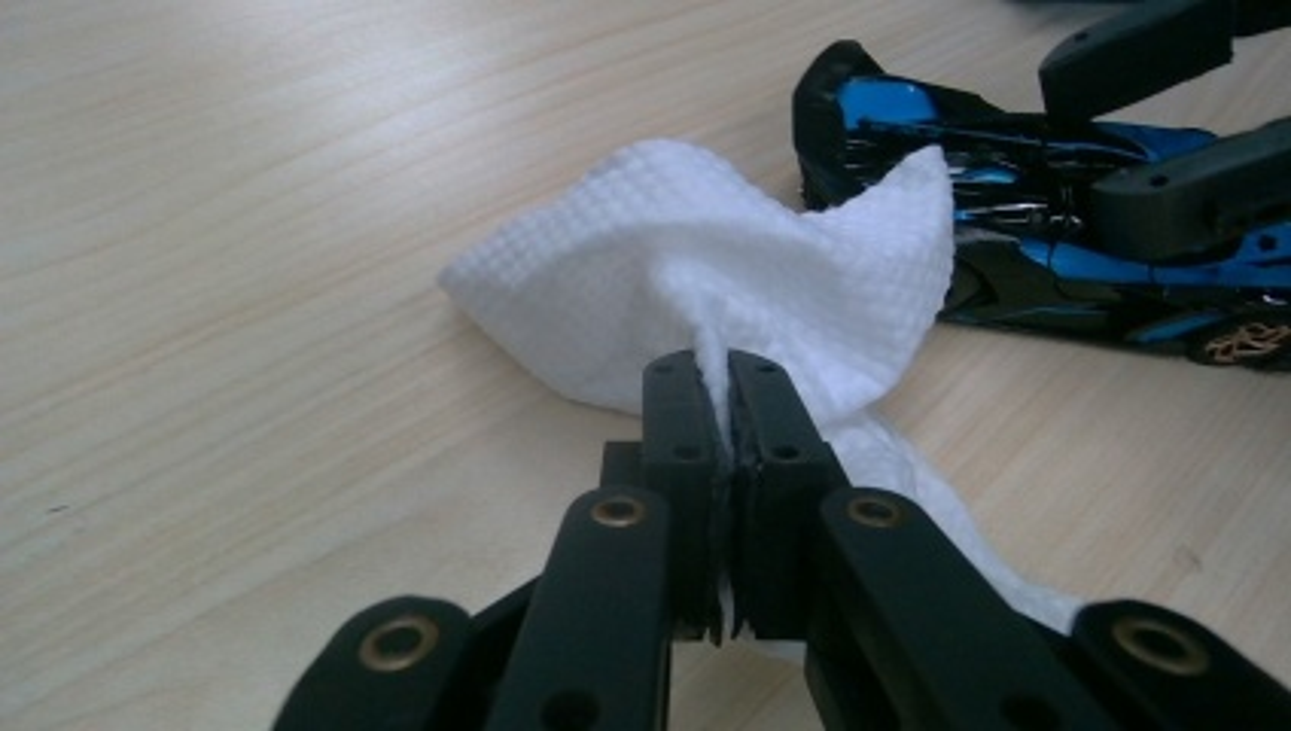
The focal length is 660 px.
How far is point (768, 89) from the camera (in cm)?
21.7
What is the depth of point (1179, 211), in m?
0.13
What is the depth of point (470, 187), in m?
0.18
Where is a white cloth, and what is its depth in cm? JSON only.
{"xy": [665, 263], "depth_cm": 10.6}
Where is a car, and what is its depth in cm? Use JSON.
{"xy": [1122, 220], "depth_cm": 13.9}
